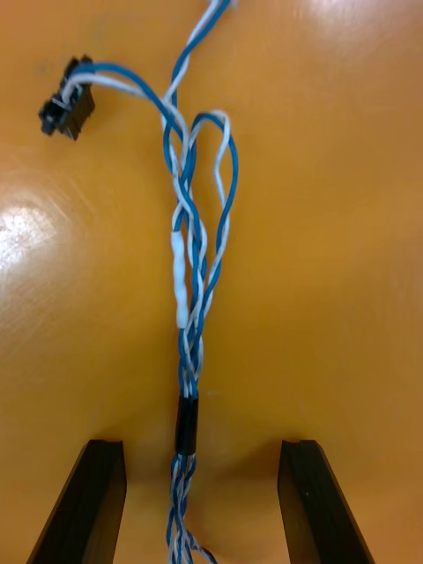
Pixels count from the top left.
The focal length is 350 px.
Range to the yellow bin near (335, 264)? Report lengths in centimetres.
About 8.5 cm.
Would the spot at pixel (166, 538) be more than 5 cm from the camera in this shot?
Yes.
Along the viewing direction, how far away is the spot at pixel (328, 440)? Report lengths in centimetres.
About 10.2 cm.
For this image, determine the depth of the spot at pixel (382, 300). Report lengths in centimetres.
About 8.8 cm.
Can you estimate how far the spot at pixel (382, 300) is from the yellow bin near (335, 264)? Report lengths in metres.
About 0.016 m.
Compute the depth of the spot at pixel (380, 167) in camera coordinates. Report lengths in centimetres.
About 7.8 cm.
